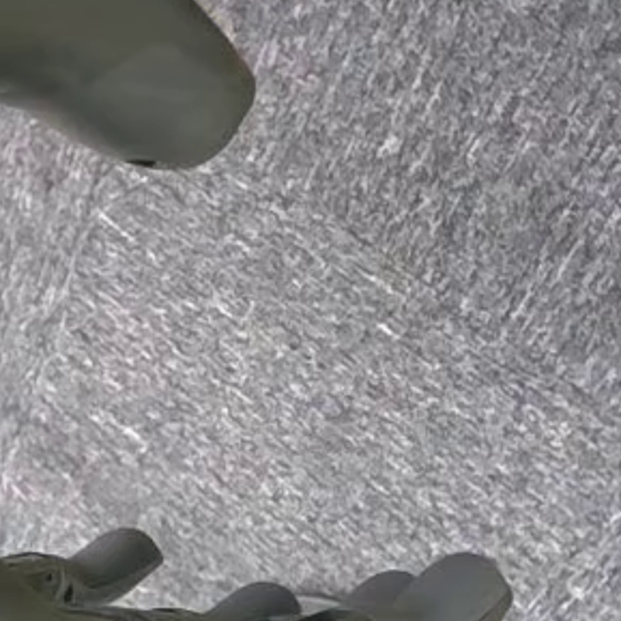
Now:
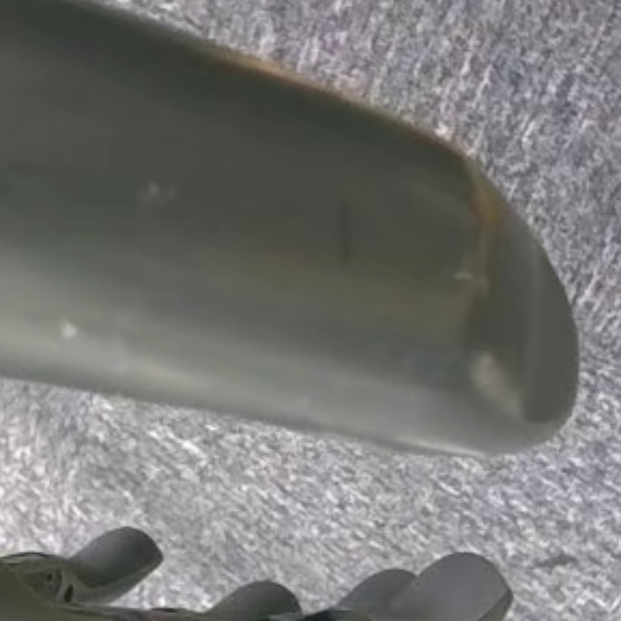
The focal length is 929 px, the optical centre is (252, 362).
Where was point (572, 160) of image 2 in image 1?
[513, 178]
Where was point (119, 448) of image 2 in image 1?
[60, 430]
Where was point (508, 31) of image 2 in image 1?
[459, 49]
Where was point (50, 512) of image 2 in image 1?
out of view
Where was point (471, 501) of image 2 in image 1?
[400, 501]
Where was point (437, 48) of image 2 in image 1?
[391, 60]
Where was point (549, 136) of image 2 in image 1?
[492, 154]
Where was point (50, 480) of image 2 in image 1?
out of view
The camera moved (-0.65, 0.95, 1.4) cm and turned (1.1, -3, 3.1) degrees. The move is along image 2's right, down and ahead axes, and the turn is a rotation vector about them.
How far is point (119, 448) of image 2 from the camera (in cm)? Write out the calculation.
Match in image 1: (60, 430)
Lens distortion: small
Without the rotation = (60, 430) rotated by (-1.1, 3, -3.1) degrees = (114, 456)
Disparity in y = 456 - 448 = 8 px, too small to triangulate
Depth ≈ 89.7 cm
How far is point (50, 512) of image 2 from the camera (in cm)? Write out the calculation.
Match in image 1: out of view, so can't triangulate
Depth ≈ 99.5 cm
